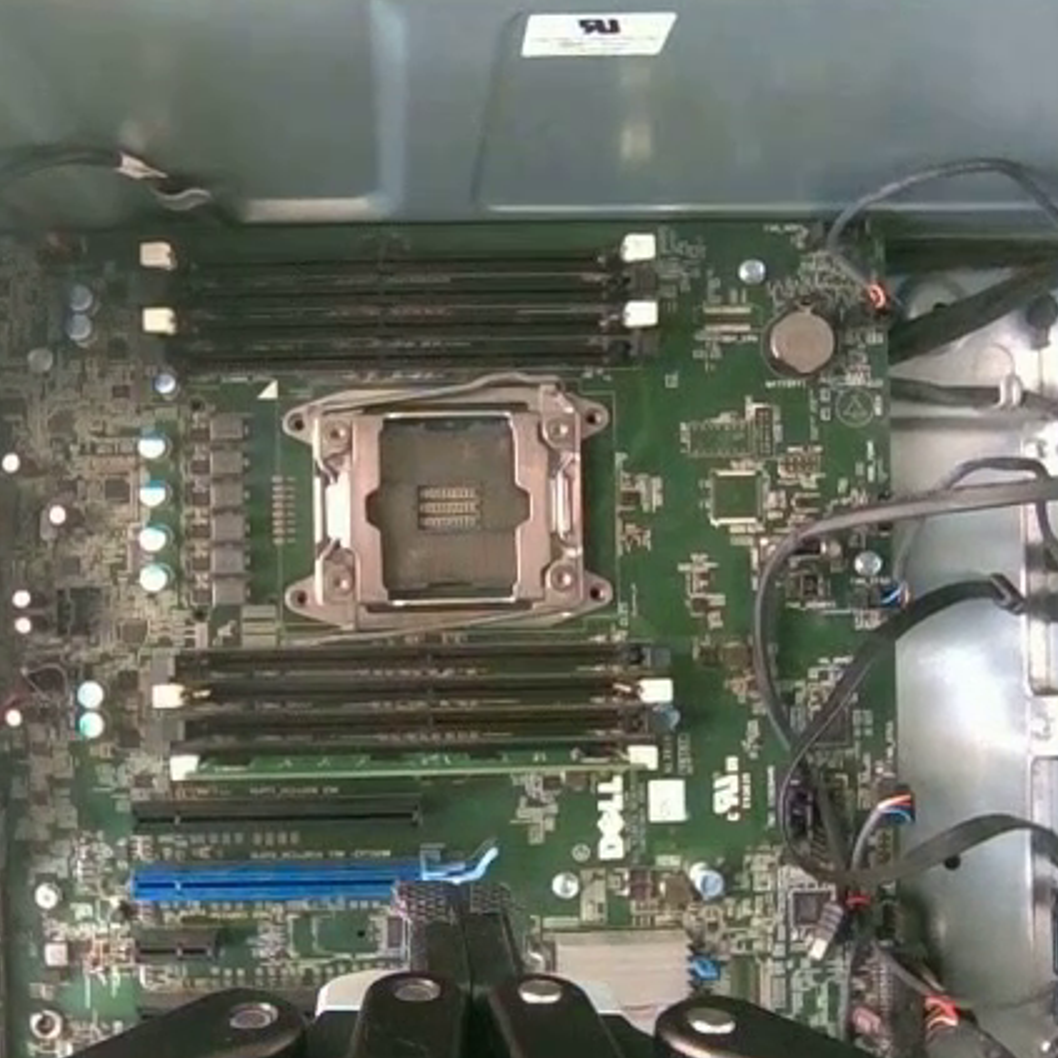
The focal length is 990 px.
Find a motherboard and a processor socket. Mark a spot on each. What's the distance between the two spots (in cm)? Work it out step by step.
Motherboard: at (378, 526), depth ≈ 31.5 cm
Processor socket: at (446, 488), depth ≈ 31.7 cm
Offset in the image plane ≈ 2.5 cm
Depth offset = 31.7 - 31.5 = 0.2 cm
Distance = sqrt(offset in the image plane^2 + depth offset^2) = sqrt(2.5^2 + 0.2^2) = 2.5 cm
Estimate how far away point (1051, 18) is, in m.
0.194
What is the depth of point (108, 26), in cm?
19.4
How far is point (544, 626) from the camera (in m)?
0.317
